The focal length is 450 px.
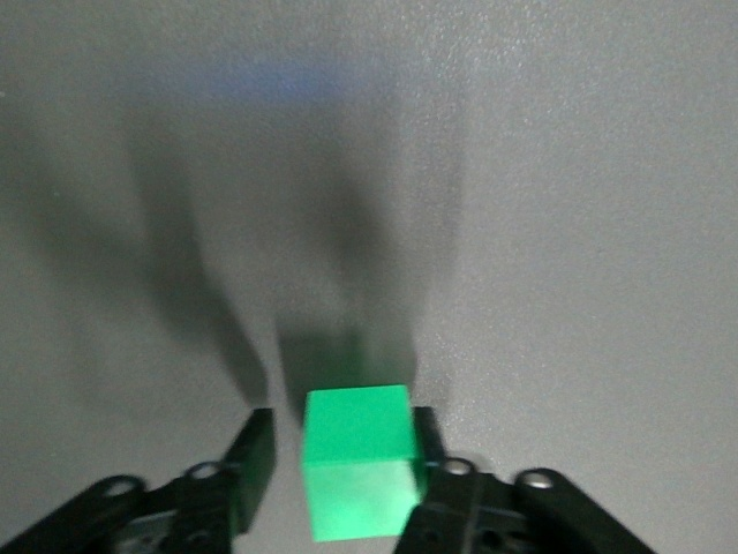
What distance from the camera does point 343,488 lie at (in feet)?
0.442

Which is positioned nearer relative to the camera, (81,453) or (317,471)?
(317,471)

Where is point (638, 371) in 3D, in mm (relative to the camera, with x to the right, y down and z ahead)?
(94, 31, 157)

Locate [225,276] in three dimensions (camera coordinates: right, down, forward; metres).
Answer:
(-0.044, -0.002, 0.134)

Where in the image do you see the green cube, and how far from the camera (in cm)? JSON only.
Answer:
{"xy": [359, 461], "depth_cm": 13.2}

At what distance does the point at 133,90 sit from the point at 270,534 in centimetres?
17.0

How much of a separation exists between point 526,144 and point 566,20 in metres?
0.030

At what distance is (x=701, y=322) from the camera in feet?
0.489

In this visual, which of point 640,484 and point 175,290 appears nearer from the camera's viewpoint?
point 175,290

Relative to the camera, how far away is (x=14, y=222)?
12.4 centimetres

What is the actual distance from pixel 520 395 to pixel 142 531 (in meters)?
0.121

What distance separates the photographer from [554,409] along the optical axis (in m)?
0.162

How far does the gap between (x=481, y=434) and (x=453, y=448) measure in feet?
0.039

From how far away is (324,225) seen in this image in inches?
5.07

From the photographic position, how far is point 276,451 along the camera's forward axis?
0.533ft

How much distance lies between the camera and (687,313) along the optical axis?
0.483ft

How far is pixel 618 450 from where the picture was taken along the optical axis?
173mm

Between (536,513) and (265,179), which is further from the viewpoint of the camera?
(265,179)
